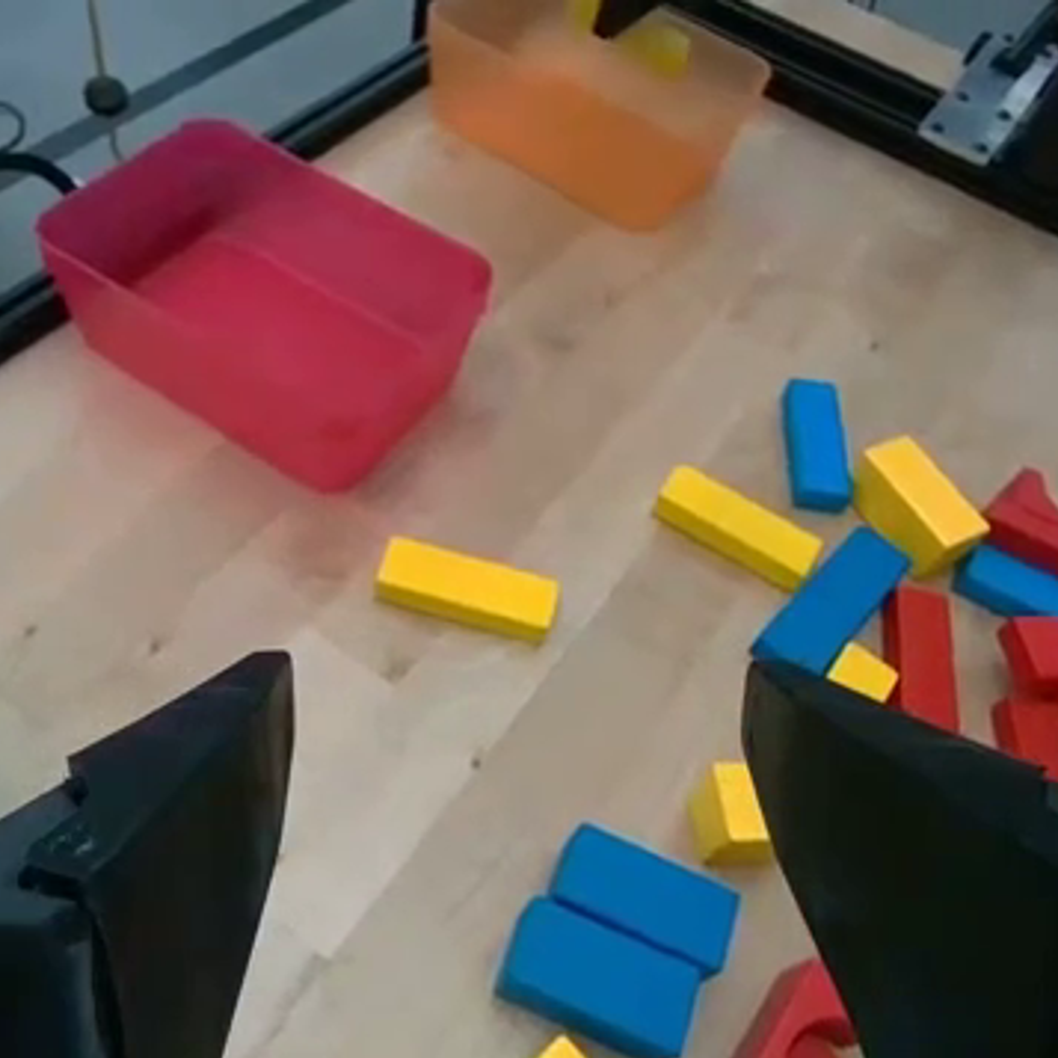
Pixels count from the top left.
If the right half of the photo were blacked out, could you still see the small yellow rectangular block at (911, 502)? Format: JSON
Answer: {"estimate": "no"}
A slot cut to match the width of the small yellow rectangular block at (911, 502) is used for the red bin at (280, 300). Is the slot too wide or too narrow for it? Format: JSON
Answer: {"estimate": "too narrow"}
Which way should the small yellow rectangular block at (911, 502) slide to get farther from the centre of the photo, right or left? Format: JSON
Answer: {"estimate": "right"}
